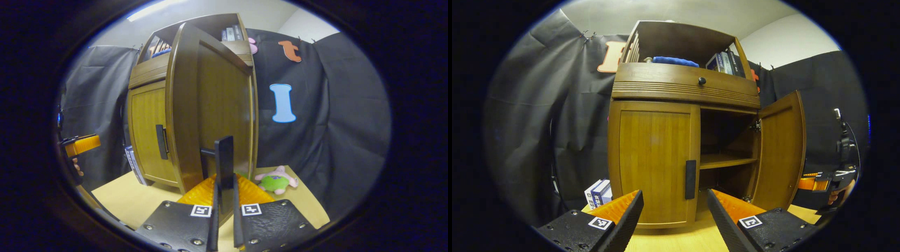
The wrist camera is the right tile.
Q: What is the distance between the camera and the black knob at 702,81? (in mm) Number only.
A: 384
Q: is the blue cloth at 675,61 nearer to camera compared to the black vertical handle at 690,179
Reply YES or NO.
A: NO
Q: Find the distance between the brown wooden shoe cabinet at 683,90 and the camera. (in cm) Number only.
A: 38
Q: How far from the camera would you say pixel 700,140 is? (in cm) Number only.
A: 39
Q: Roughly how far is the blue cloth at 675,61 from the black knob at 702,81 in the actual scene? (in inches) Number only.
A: 6
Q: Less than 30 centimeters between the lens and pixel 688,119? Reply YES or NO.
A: NO
